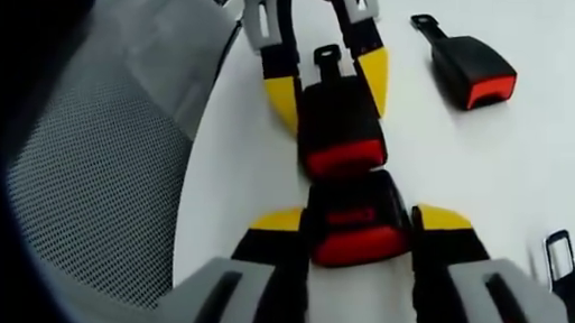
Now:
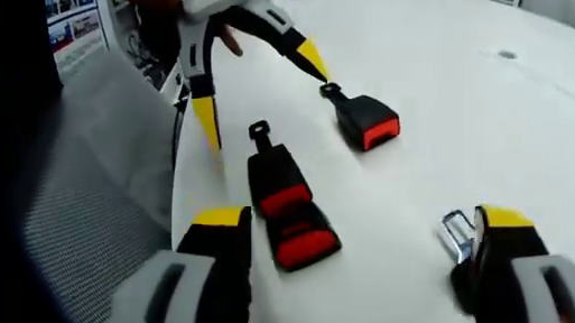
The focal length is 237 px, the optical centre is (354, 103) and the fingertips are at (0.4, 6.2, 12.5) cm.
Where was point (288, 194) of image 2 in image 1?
[352, 151]
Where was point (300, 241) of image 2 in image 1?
[357, 238]
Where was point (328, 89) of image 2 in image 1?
[422, 20]
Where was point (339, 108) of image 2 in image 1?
[436, 46]
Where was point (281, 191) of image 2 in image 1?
[343, 144]
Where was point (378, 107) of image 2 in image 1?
[491, 56]
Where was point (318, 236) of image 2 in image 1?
[384, 234]
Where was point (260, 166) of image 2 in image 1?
[320, 103]
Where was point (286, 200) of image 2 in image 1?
[347, 157]
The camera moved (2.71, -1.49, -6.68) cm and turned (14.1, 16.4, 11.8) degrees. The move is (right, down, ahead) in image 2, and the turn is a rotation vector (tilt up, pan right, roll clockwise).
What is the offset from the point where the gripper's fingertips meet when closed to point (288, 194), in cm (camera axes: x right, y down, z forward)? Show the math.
In image 1: (352, 151)
Lens distortion: too large to triangulate
Depth: about 18.1 cm
Right of the camera: about -5.4 cm
Down from the camera: about 7.6 cm
Offset = (right, down, depth) - fingertips = (-5.4, 7.6, 18.1) - (0.4, 6.2, 12.5) = (-5.8, 1.4, 5.6) cm
Would the fingertips close on that exact spot? no
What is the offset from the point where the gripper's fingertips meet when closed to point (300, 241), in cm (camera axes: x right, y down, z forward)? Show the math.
In image 1: (357, 238)
Lens distortion: too large to triangulate
Depth: about 14.4 cm
Right of the camera: about -3.8 cm
Down from the camera: about 9.8 cm
Offset = (right, down, depth) - fingertips = (-3.8, 9.8, 14.4) - (0.4, 6.2, 12.5) = (-4.2, 3.6, 1.9) cm
Would the fingertips close on that exact spot? no
